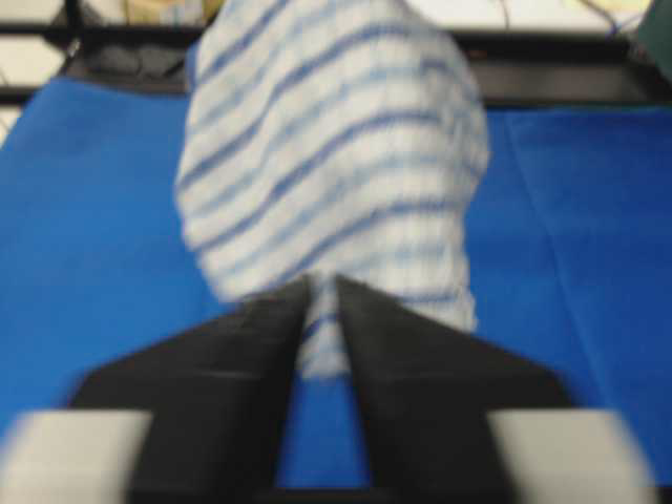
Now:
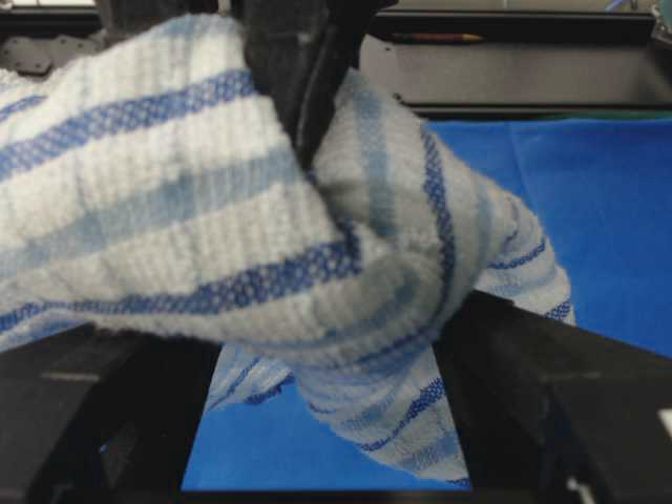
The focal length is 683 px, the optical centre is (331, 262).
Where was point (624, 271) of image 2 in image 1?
[592, 212]
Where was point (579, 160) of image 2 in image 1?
[561, 138]
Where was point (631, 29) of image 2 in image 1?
[610, 50]
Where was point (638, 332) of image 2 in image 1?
[600, 251]
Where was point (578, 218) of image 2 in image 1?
[557, 177]
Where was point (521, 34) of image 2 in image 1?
[519, 52]
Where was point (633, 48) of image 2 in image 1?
[612, 65]
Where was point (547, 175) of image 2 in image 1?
[535, 148]
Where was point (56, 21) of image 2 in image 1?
[141, 35]
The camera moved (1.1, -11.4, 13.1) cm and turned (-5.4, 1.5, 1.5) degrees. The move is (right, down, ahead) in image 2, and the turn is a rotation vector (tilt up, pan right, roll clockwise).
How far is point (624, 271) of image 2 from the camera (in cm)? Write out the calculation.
In image 1: (592, 212)
Lens distortion: small
With the camera's turn undone = (592, 212) rotated by (5.4, -1.5, -1.5) degrees = (572, 141)
Disparity in y = 141 − 271 = -130 px
Pixels from centre = 141 − 262 = -121 px
Depth = (focal length × move down − pixels from centre × move ahead) / disparity = (683 × (-11.4) − (-121) × 13.1) / (-130) = (-7786.2 − (-1585.1)) / (-130) = -6201.1 / (-130) = 47.7 cm
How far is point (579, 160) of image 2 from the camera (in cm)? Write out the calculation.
In image 1: (561, 138)
Lens distortion: small
With the camera's turn undone = (561, 138) rotated by (5.4, -1.5, -1.5) degrees = (542, 66)
Disparity in y = 66 − 160 = -94 px
Pixels from centre = 66 − 262 = -196 px
Depth = (focal length × move down − pixels from centre × move ahead) / disparity = (683 × (-11.4) − (-196) × 13.1) / (-94) = (-7786.2 − (-2567.6)) / (-94) = -5218.6 / (-94) = 55.5 cm
